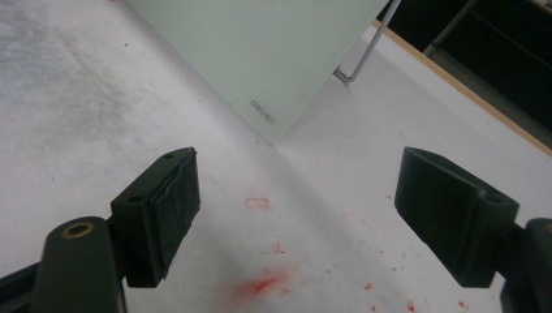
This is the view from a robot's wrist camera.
* **camera range to pixel (487, 274):** 2.8 in
* **Euclidean pixel (126, 111)–pixel (336, 119):** 6.1 in
* **distance between pixel (462, 64) and pixel (277, 101):** 61.4 in
* **distance from camera to pixel (462, 64):** 54.1 in
